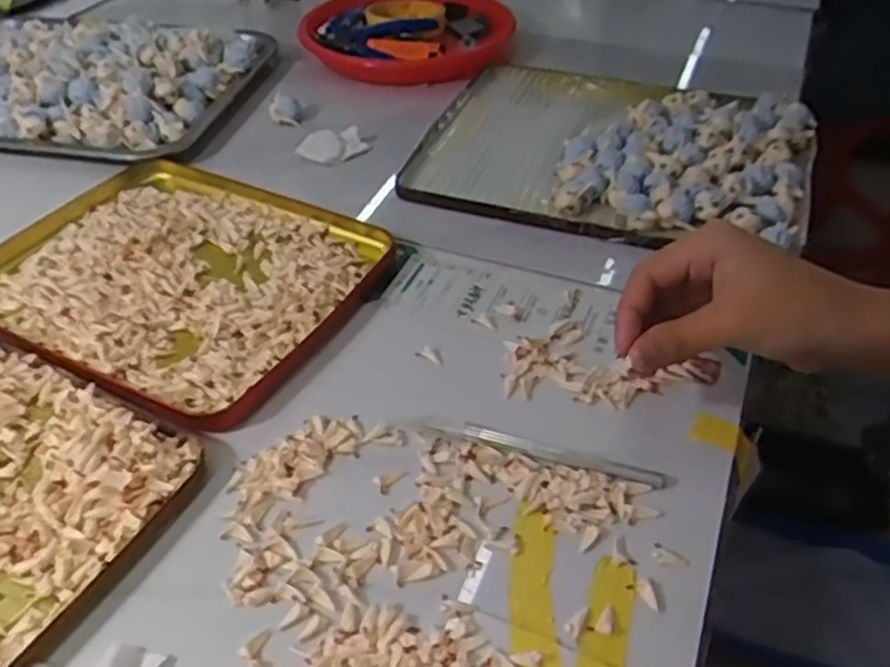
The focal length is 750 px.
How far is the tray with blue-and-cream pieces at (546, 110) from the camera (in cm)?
61.8
